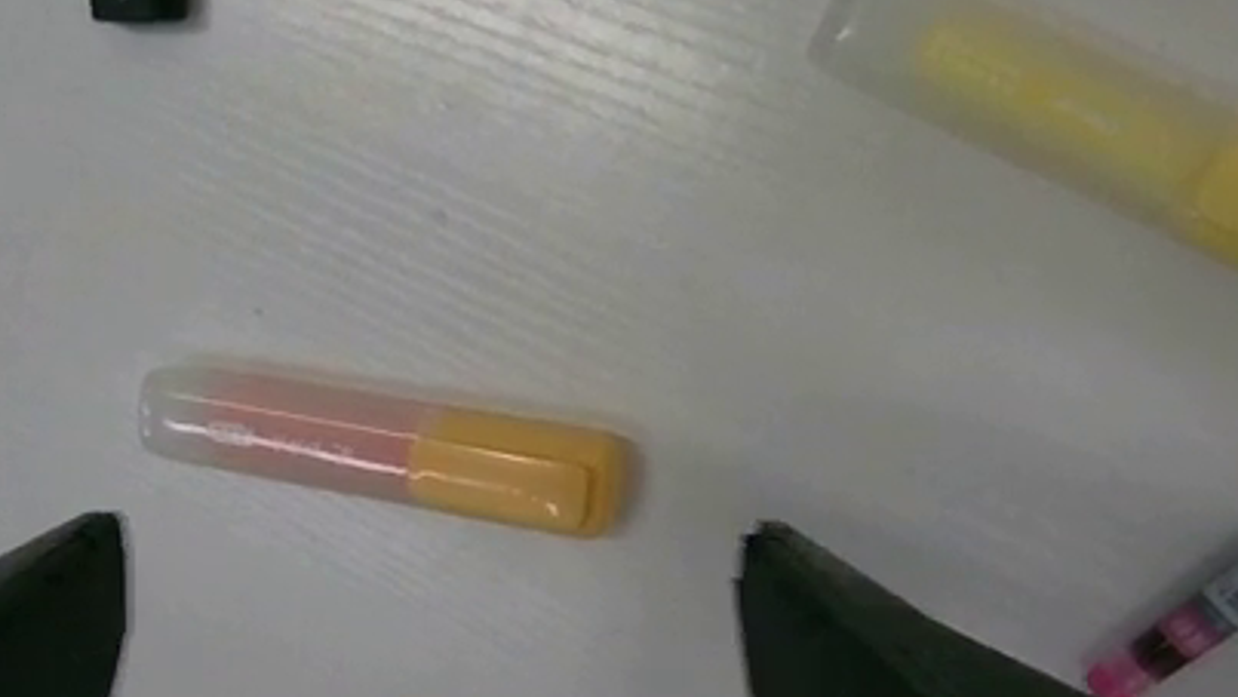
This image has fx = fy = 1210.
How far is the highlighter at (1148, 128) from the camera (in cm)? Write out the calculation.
Actual size ~ 2.5 cm
Edge pixels: (1112, 205), (1173, 77)
Size in pixels = sqrt((1173 - 1112)**2 + (205 - 77)**2) = 142 px
Distance = focal length * actual size / size in pixels = 1210 * 2.5 / 142 = 21.3 cm
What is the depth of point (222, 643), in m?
0.31
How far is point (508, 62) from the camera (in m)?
0.26
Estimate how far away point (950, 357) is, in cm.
24.1
